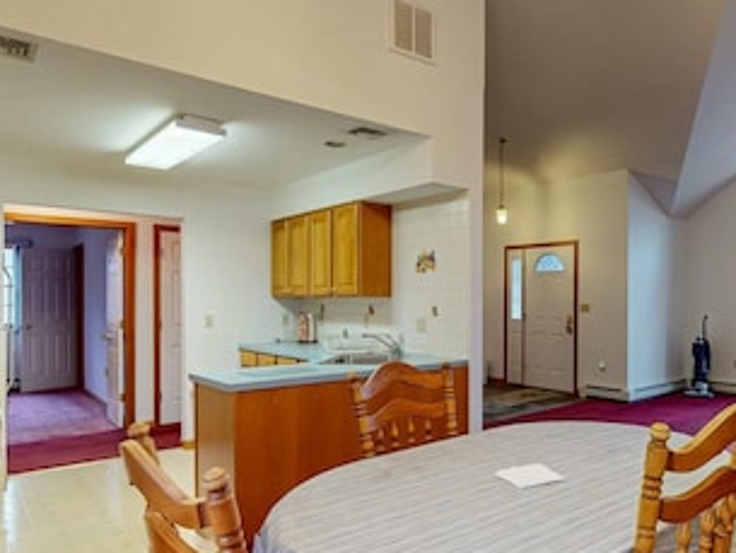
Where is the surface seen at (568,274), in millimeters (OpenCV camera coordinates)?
(2604, -33, 7441)

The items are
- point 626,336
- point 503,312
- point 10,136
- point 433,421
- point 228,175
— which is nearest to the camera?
point 433,421

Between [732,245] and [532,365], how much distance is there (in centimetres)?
304

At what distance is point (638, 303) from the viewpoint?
677cm

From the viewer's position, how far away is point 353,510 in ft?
5.17

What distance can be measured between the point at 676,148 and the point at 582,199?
1.52 m

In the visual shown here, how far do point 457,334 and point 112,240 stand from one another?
184 inches

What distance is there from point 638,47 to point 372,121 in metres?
3.06

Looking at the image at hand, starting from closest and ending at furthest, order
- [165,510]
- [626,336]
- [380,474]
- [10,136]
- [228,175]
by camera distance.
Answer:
[165,510] → [380,474] → [10,136] → [228,175] → [626,336]

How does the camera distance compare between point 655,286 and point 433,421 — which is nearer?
point 433,421

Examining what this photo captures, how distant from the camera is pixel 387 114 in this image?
3.52m

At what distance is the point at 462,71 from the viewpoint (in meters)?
3.84

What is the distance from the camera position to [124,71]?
2.91 meters

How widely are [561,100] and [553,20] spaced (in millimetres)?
1023

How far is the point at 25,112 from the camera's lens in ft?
12.2

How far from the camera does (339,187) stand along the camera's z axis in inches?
188

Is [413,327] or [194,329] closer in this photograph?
[413,327]

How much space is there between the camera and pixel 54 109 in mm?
3622

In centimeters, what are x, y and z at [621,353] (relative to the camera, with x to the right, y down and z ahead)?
(302, 92, 670)

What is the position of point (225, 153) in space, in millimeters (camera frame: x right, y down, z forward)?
(-917, -840, 4492)

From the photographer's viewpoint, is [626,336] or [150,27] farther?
[626,336]

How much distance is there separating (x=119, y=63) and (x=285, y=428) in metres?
1.84

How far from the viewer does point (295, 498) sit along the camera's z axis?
1.70 meters
